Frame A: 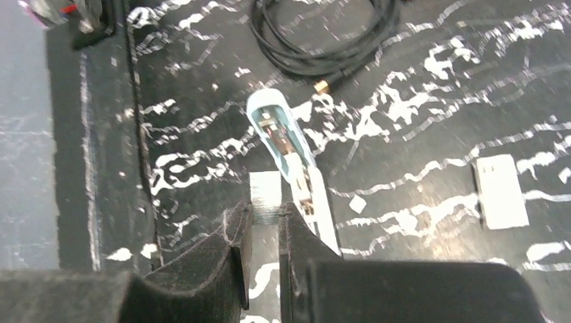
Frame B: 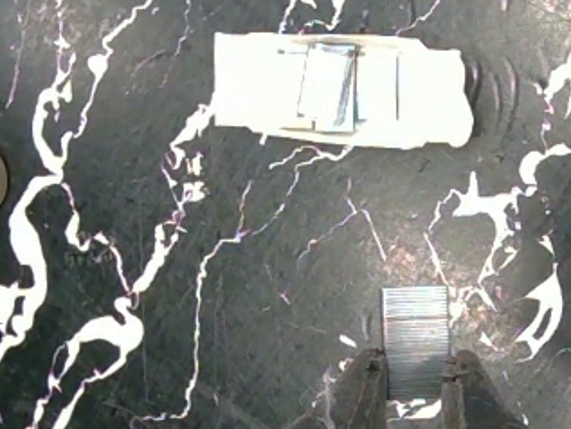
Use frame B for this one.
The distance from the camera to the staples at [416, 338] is fourteen centimetres.
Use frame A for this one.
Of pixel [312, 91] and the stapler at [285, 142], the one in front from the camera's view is the stapler at [285, 142].
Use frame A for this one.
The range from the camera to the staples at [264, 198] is fifteen centimetres.
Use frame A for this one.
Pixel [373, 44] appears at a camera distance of thirty-six centimetres.
